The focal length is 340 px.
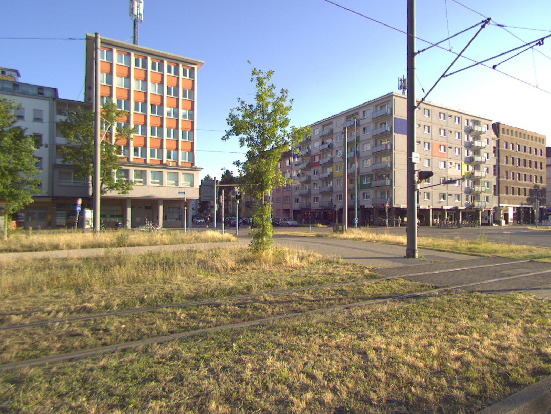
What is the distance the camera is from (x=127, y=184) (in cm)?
3663

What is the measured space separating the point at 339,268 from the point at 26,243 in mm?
13736

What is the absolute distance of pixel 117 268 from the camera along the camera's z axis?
8.43 m

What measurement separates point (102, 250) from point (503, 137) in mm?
83538

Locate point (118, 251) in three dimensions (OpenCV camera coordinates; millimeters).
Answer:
(-5316, 1452, 11493)

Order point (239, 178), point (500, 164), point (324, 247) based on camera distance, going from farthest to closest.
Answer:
point (500, 164)
point (324, 247)
point (239, 178)

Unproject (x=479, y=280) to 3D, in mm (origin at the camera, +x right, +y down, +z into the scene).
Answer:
(4677, 1612, 7739)

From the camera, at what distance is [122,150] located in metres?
44.6

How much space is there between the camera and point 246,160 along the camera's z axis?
33.9ft

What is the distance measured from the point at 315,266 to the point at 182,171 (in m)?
40.8

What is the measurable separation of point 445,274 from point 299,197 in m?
69.6

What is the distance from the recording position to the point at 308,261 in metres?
10.2

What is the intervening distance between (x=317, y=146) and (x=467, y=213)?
3370 cm

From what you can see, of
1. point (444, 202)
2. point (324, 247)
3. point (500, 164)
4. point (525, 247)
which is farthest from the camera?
point (500, 164)

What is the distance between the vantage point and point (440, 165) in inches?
2425

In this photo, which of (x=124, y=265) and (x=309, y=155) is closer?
(x=124, y=265)

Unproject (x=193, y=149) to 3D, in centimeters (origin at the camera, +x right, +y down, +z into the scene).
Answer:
(-1151, -778, 4787)

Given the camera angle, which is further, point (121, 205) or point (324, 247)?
point (121, 205)

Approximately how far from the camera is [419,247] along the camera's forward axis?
1401cm

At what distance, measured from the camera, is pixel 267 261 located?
9667 millimetres

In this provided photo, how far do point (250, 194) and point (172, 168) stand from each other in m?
38.4

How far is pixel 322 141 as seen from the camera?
69.3 m

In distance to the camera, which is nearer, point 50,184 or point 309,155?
point 50,184
